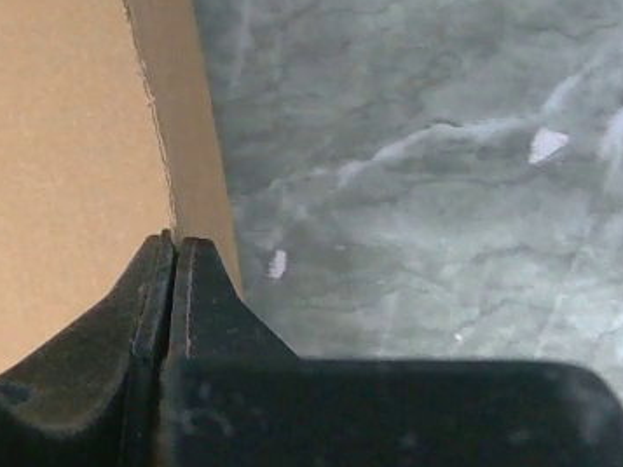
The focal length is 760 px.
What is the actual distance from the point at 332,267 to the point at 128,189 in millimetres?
61

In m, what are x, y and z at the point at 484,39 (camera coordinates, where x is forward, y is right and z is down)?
(0.187, 0.042, -0.048)

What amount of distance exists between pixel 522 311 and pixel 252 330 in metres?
0.123

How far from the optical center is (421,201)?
0.200 metres

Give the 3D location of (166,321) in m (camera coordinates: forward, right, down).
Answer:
(0.100, -0.019, 0.012)

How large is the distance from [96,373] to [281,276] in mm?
135

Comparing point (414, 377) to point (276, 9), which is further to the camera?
point (276, 9)

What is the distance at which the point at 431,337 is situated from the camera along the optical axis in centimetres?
20.8

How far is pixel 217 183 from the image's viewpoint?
0.618 ft

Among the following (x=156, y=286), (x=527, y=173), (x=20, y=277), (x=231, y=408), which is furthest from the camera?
(x=20, y=277)

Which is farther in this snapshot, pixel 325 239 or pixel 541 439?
pixel 325 239

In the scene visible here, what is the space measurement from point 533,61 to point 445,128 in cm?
2.6

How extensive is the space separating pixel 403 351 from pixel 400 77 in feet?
0.238

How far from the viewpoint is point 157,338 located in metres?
0.092

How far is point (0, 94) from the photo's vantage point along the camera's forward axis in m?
0.206

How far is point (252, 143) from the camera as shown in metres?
0.204

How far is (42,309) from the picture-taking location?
0.223 meters

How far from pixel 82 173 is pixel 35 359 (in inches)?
5.37

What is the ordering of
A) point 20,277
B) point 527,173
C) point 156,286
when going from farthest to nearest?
1. point 20,277
2. point 527,173
3. point 156,286

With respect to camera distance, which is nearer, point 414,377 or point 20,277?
point 414,377

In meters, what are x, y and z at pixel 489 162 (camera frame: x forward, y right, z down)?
(0.194, 0.043, -0.018)

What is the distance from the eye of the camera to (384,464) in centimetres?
3.3

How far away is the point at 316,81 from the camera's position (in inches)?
7.75
